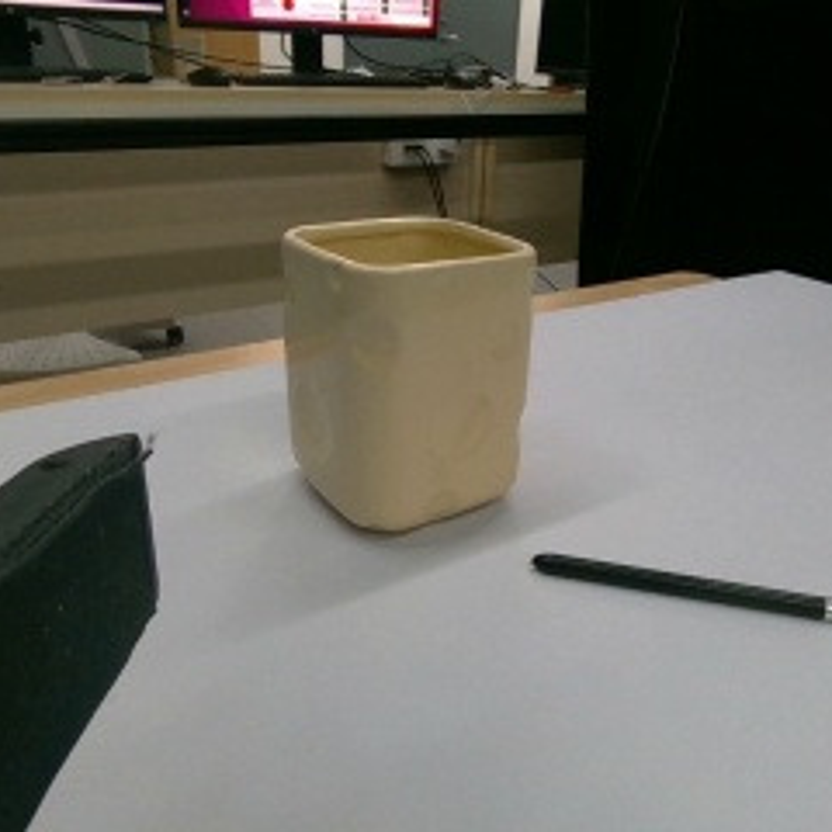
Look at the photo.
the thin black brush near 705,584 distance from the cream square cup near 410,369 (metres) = 0.131
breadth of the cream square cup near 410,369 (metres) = 0.097
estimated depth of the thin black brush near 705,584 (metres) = 0.269
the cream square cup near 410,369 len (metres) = 0.136
